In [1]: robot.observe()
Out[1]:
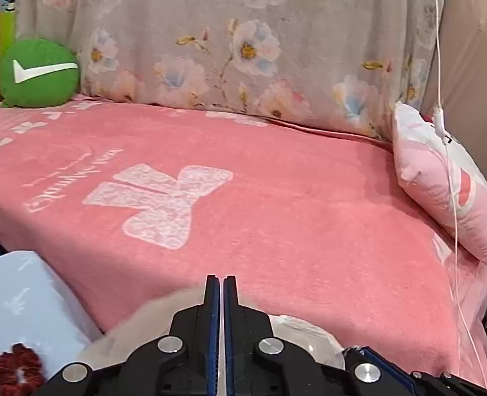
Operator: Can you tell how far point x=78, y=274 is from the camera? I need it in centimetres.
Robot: 46.3 centimetres
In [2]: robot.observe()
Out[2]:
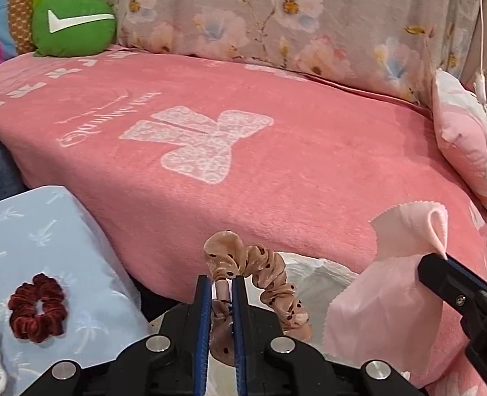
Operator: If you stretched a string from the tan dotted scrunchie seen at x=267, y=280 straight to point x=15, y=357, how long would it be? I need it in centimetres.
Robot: 29.5 centimetres
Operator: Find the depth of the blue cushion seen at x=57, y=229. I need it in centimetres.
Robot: 38.0 centimetres
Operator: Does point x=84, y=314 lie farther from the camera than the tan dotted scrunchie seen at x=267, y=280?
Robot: yes
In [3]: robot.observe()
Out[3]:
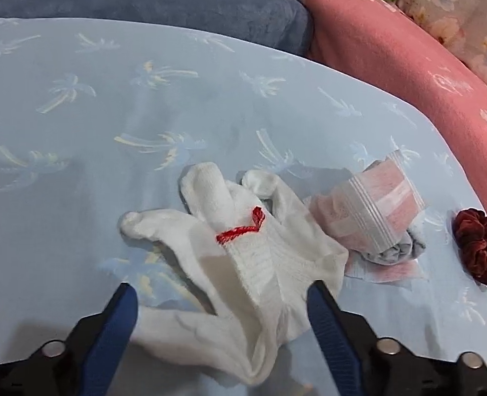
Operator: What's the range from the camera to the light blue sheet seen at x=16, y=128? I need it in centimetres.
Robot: 16.1 centimetres
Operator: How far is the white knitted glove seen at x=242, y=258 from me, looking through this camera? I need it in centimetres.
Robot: 13.5 centimetres
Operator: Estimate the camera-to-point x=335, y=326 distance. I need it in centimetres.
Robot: 8.6 centimetres
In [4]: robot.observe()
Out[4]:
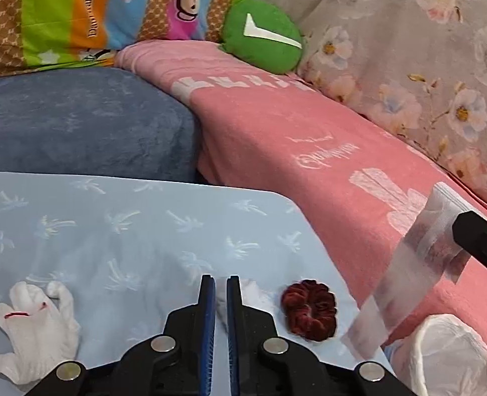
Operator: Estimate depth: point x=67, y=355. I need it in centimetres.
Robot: 22.6 centimetres
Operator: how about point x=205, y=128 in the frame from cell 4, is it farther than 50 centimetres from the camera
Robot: yes
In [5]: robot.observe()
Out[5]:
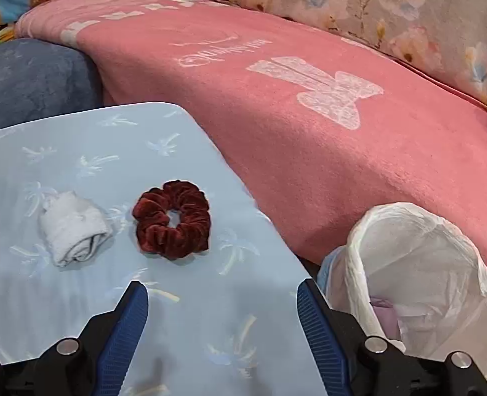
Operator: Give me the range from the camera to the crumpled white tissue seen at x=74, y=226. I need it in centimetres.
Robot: 22.1 centimetres
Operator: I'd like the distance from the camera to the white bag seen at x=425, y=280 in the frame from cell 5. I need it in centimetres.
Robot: 39.9 centimetres
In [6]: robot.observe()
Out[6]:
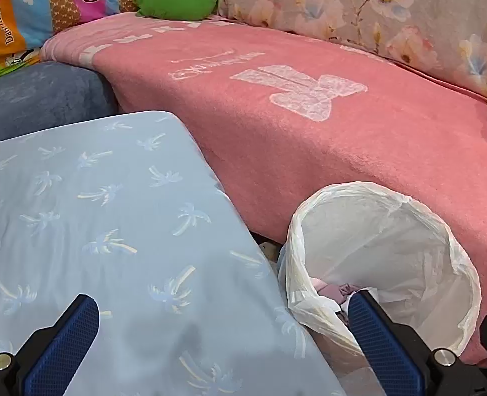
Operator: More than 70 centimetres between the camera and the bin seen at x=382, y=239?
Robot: no
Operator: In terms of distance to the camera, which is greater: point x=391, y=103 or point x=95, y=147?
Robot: point x=391, y=103
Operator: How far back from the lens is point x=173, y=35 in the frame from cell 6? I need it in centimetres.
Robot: 82.6 centimetres
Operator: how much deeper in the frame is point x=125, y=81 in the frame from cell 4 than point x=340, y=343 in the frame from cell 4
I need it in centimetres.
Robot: 45.4 centimetres
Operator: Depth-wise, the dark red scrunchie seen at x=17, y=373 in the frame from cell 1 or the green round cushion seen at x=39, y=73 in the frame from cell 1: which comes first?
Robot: the dark red scrunchie
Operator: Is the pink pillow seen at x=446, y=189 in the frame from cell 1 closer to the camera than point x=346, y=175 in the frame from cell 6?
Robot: no
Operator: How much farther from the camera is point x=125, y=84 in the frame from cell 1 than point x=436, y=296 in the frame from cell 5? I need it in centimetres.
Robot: 65.7 centimetres
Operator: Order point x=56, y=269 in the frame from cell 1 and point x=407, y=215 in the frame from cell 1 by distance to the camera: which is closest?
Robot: point x=56, y=269 in the frame from cell 1
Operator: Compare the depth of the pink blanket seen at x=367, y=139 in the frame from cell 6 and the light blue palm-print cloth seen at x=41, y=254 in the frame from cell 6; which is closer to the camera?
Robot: the light blue palm-print cloth
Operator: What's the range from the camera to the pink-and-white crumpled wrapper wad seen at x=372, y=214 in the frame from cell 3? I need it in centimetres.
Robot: 14.0 centimetres
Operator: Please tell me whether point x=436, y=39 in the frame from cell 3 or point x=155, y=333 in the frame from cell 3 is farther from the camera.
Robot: point x=436, y=39 in the frame from cell 3
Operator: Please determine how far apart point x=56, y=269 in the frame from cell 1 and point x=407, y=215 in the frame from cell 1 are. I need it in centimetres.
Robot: 71.5 centimetres
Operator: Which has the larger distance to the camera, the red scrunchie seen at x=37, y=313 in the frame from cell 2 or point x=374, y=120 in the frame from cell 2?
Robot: point x=374, y=120 in the frame from cell 2
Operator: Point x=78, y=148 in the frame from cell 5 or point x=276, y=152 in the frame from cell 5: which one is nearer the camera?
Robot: point x=78, y=148 in the frame from cell 5
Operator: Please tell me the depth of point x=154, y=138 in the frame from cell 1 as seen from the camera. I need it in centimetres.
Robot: 77.8 centimetres
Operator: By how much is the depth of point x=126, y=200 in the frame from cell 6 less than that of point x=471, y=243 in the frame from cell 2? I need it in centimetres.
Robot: 5.8 centimetres
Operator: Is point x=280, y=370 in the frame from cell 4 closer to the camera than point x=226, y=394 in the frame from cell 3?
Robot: yes
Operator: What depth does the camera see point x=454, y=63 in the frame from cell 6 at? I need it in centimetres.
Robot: 73.0 centimetres
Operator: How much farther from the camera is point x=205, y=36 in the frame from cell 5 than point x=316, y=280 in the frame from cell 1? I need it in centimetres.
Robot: 19.5 centimetres
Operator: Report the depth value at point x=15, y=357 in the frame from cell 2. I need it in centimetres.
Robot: 22.6 centimetres
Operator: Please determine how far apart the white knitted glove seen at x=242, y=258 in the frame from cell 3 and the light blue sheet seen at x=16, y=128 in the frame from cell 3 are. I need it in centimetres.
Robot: 17.1 centimetres
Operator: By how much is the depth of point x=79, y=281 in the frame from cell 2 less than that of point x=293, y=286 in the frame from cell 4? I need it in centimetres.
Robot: 5.8 centimetres
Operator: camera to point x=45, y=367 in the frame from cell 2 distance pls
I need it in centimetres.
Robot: 23.0 centimetres
